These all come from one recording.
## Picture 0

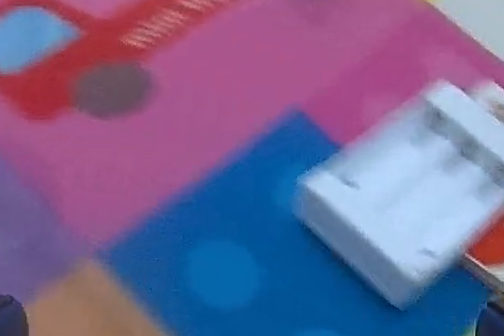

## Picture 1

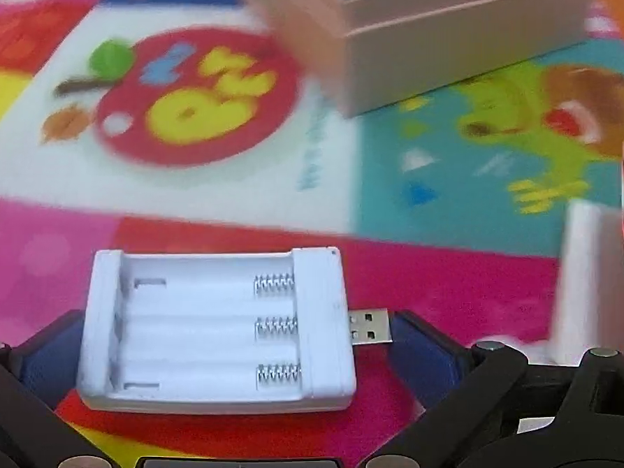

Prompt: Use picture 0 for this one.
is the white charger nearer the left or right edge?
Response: right

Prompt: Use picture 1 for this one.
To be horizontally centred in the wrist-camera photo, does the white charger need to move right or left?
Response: right

